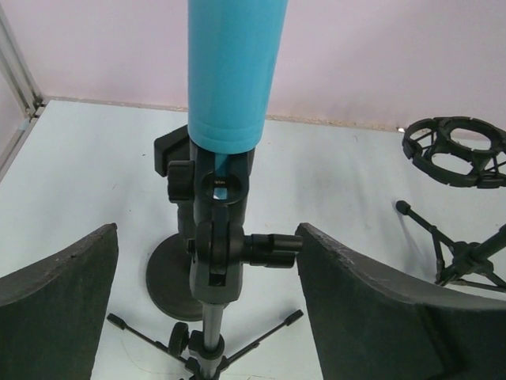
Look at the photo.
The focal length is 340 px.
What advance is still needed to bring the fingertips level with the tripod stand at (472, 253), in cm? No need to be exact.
10 cm

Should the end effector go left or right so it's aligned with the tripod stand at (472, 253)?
Right

